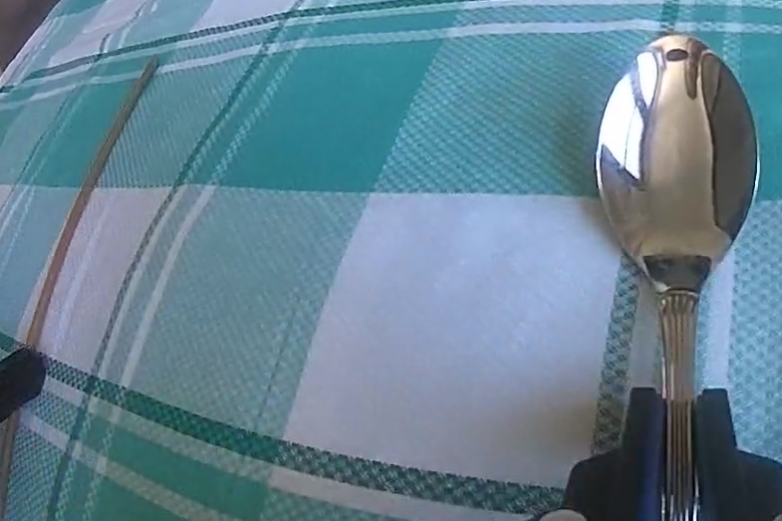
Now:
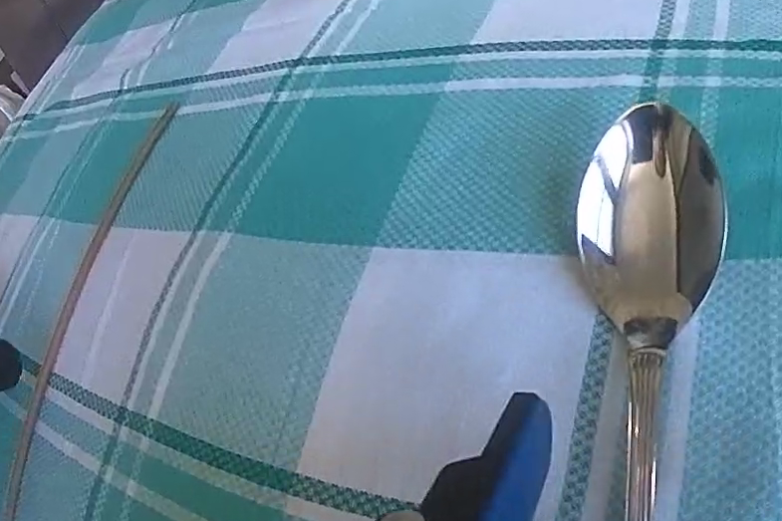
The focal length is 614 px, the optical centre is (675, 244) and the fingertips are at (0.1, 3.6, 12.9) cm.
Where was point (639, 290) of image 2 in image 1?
[669, 223]
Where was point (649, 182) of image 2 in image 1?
[679, 104]
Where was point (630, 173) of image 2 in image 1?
[660, 94]
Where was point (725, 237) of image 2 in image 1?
[757, 178]
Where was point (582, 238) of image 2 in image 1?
[604, 174]
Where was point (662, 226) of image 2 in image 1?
[696, 151]
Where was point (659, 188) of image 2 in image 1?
[692, 110]
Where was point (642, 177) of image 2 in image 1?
[672, 98]
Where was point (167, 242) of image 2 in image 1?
[146, 199]
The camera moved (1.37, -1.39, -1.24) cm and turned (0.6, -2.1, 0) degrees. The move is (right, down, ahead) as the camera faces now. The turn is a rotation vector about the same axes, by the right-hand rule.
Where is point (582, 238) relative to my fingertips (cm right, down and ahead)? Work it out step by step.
Match in image 1: (604, 174)
Lens distortion: small
Without the rotation = (604, 174) rotated by (-0.6, 2.1, 0) degrees = (627, 181)
Disparity in y = 181 - 238 = -57 px
Pixels from centre = 181 - 244 = -63 px
Depth = (focal length * move down - pixels from centre * move ahead) / disparity = (614 * (-1.39) - (-63) * (-1.24)) / (-57) = (-853.46 - 78.12) / (-57) = -931.58 / (-57) = 16.3 cm
Right of the camera = (x - centre x) * depth / focal length = (582 - 675) * 16.3 / 614 = -2.5 cm
Down from the camera = (y - centre y) * depth / focal length = (238 - 244) * 16.3 / 614 = -0.2 cm
From the fingertips = (right, down, depth) - fingertips = (-2.5, -0.2, 16.3) - (0.1, 3.6, 12.9) = (-2.6, -3.8, 3.4) cm
Between the fingers? no
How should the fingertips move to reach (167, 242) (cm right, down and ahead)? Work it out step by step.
Match in image 1: (146, 199)
Lens distortion: too large to triangulate
Depth by eye: about 18.6 cm
Right of the camera: about -20.7 cm
Down from the camera: about -0.1 cm
From the fingertips = (right, down, depth) - fingertips = (-20.7, -0.1, 18.6) - (0.1, 3.6, 12.9) = (-20.8, -3.7, 5.7) cm
Between the fingers? no
